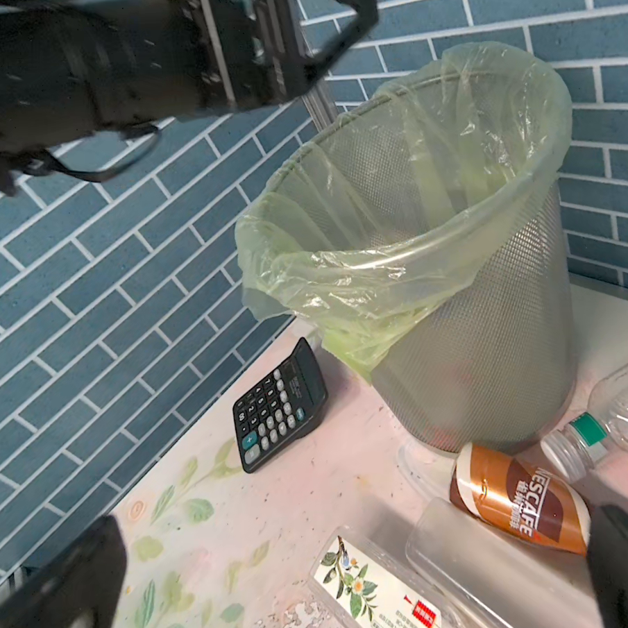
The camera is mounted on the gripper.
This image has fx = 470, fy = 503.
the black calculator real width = 14.3 centimetres
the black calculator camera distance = 61.6 centimetres
